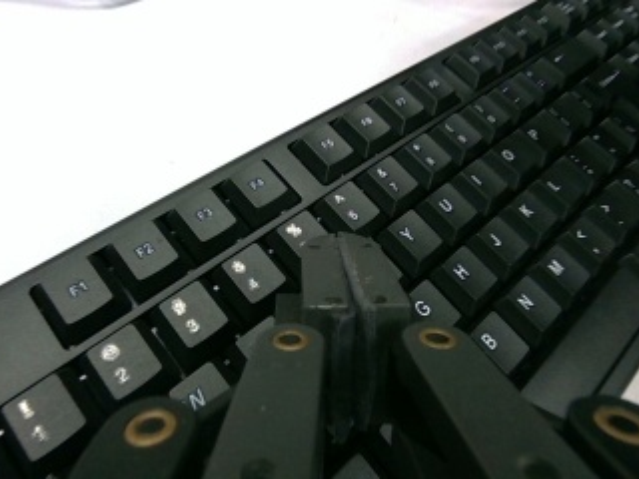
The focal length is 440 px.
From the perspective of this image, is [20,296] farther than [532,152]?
No

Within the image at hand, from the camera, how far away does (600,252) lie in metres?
0.147

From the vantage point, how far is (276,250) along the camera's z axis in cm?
12.5

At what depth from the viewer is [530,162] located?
161 millimetres

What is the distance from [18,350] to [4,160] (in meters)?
0.078

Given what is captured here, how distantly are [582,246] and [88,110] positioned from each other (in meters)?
0.182

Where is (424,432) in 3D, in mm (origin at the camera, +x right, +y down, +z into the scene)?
(16, 29, 66)

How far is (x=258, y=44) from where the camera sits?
0.197 m

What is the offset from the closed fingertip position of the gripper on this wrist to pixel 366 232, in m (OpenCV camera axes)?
(0.009, -0.010, 0.020)

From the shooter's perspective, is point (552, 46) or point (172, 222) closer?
point (172, 222)

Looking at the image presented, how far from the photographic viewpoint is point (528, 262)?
5.65 inches

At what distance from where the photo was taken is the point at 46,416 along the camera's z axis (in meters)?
0.091

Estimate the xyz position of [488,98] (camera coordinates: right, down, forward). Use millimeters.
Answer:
(66, -55, 173)

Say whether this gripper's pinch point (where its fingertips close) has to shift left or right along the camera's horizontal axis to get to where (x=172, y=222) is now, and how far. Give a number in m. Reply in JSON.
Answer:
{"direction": "left", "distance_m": 0.047}

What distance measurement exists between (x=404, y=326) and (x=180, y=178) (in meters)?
0.106

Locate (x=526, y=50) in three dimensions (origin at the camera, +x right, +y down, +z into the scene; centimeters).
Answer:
(9.1, -8.3, 19.4)

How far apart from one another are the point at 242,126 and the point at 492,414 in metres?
0.144

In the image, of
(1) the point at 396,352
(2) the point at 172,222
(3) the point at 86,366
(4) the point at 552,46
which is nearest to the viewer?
(1) the point at 396,352

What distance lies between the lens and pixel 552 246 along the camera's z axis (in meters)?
0.146

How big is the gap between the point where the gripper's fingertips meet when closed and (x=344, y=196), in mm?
30

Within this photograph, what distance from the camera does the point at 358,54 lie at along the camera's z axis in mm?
208

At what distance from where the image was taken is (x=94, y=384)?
97mm

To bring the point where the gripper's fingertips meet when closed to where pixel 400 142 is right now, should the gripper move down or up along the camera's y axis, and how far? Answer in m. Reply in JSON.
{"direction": "up", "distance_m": 0.042}

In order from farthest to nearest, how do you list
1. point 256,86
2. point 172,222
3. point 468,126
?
point 256,86, point 468,126, point 172,222

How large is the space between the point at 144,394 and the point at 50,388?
0.020 m

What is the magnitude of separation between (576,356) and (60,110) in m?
0.192

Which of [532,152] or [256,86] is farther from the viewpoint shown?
[256,86]
